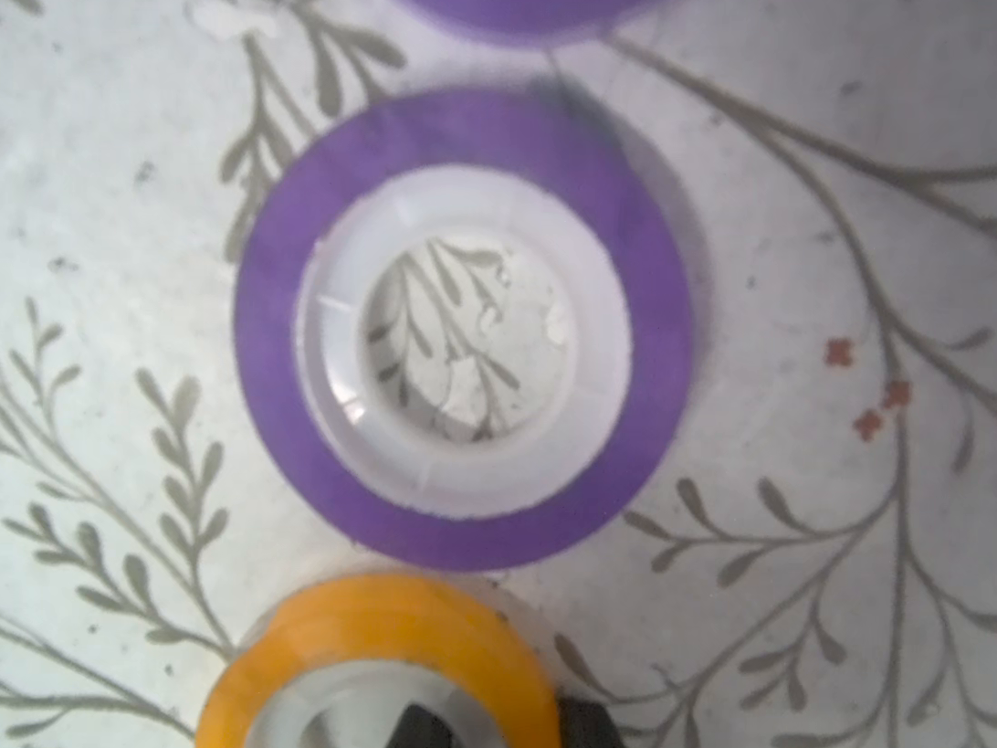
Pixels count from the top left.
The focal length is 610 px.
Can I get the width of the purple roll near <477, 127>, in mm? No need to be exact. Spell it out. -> Fifty-six millimetres.
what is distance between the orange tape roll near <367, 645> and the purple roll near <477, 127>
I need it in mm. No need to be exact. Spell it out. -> Sixty-five millimetres.
